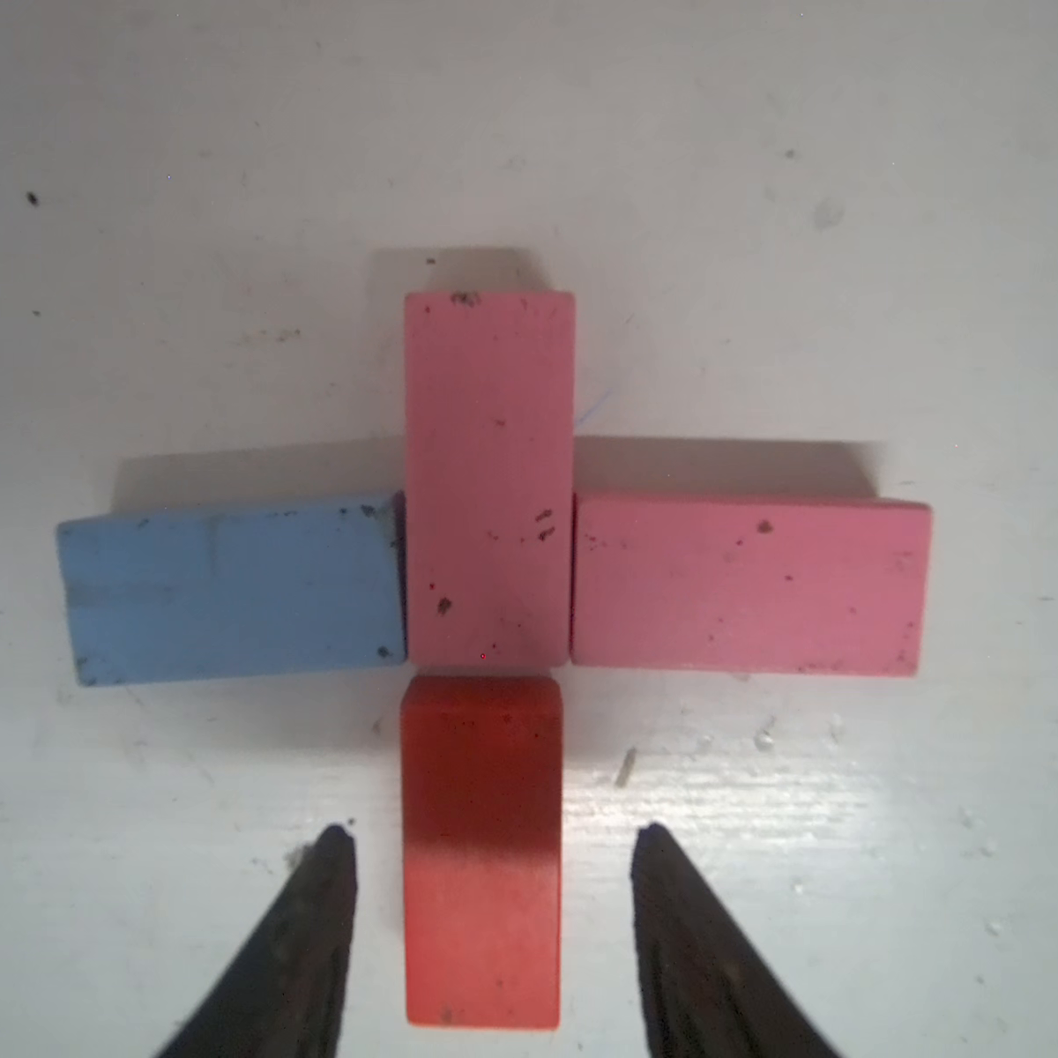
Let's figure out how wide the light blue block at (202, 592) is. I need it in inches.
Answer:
Around 1.1 in.
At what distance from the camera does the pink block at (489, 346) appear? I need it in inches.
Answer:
Around 3.8 in.
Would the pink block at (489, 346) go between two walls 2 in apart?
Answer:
Yep.
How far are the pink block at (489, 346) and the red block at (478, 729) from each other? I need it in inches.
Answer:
Around 2.5 in.
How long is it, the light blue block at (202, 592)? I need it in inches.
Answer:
Around 2.3 in.
